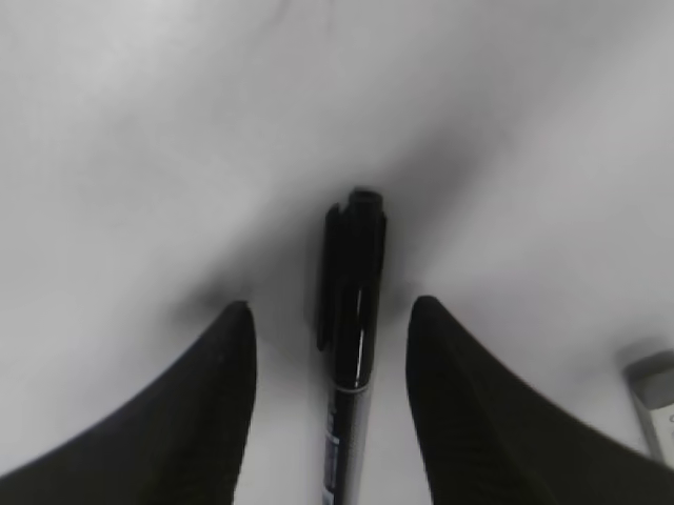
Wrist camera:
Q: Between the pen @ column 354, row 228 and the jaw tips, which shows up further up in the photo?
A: the pen @ column 354, row 228
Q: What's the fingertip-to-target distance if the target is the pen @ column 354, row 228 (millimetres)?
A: 28mm
